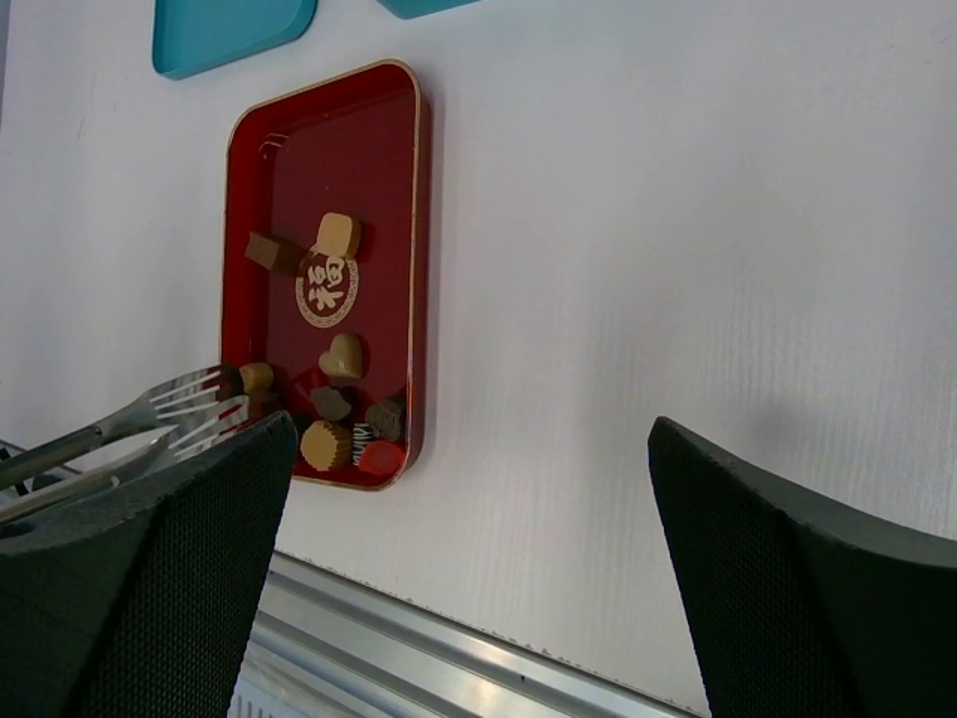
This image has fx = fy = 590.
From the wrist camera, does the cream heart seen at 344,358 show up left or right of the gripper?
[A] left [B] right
A
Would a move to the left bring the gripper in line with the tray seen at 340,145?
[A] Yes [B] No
A
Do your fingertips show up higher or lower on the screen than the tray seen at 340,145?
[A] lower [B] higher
A
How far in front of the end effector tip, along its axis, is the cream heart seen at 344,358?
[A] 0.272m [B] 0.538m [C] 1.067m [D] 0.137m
D
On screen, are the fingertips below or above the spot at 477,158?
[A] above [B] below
B
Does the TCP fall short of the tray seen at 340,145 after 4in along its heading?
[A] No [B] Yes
B
